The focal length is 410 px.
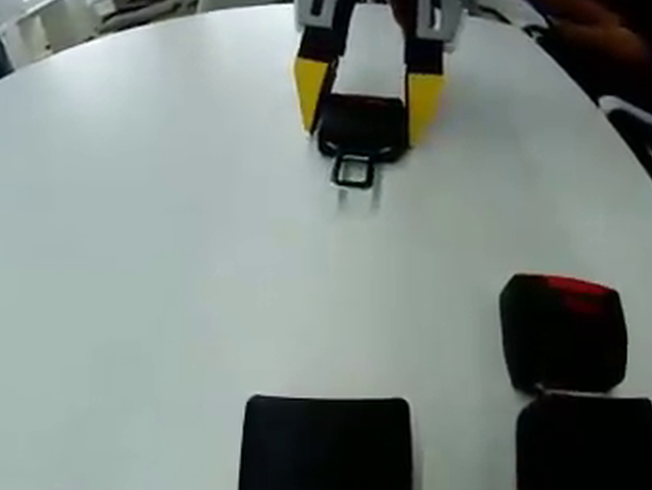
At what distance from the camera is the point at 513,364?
0.451ft

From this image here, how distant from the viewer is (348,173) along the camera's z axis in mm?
225

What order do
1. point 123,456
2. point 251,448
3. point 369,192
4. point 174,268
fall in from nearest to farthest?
1. point 251,448
2. point 123,456
3. point 174,268
4. point 369,192

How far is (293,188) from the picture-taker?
0.219 metres

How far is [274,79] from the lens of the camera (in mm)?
318

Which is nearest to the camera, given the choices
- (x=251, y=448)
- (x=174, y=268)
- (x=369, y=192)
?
(x=251, y=448)

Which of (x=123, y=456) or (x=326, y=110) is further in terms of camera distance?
(x=326, y=110)

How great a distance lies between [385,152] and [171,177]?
0.126 metres

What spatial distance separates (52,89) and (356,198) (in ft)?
1.358

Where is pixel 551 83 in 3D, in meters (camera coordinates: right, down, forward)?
(0.230, -0.182, 0.354)

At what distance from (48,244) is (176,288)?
0.102 metres

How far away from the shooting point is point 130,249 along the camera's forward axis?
19.3 centimetres

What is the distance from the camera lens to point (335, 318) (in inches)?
6.46

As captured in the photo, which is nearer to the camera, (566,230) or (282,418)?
(282,418)

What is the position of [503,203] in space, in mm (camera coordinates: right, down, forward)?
(100, -27, 215)

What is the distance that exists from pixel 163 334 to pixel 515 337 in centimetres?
14.2

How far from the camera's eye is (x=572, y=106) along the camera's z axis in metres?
0.321

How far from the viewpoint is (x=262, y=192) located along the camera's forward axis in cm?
21.7

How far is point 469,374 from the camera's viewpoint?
0.481ft

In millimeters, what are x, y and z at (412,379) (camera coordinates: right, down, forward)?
(33, 50, 145)

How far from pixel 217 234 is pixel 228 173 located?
0.165ft

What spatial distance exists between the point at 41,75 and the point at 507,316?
618 millimetres
